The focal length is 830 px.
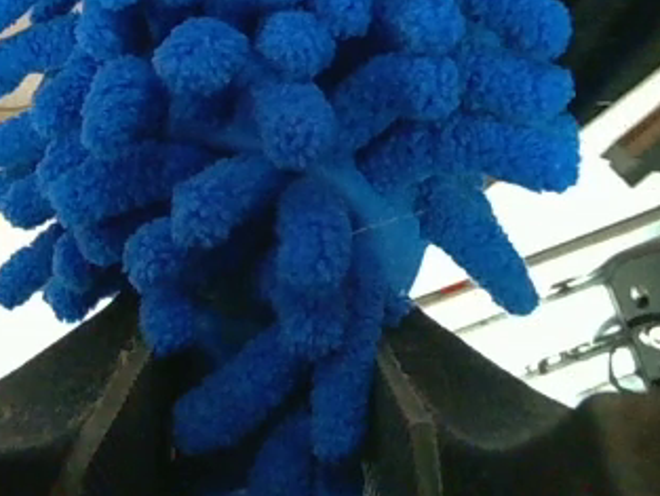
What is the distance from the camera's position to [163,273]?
104mm

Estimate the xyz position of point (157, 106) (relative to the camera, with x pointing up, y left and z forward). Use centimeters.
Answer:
(1.8, 2.2, 10.2)

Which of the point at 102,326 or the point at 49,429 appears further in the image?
the point at 102,326

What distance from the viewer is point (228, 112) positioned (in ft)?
0.340

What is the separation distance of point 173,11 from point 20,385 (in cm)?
4.9

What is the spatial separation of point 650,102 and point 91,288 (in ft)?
1.063

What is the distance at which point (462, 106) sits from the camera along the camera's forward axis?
4.27 inches

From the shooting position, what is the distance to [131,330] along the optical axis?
0.101 m

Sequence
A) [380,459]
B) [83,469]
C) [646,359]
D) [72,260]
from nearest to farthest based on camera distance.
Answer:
1. [83,469]
2. [380,459]
3. [72,260]
4. [646,359]

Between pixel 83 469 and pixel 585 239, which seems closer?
pixel 83 469

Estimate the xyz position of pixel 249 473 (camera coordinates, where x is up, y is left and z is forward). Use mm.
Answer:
(-29, 10, 109)

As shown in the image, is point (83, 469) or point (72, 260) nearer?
point (83, 469)

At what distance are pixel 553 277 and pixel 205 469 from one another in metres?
0.303

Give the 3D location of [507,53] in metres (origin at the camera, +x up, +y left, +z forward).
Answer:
(0.025, -0.023, 0.106)

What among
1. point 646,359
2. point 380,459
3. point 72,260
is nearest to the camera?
point 380,459

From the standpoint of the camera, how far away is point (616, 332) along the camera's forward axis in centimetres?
39.1

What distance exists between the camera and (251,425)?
0.345 ft

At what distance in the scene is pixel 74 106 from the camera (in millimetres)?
110

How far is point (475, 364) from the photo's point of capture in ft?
0.306

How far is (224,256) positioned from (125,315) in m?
0.015

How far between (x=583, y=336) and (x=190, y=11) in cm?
32.5

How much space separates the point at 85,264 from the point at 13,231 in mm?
290

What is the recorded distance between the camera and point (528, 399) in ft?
0.270
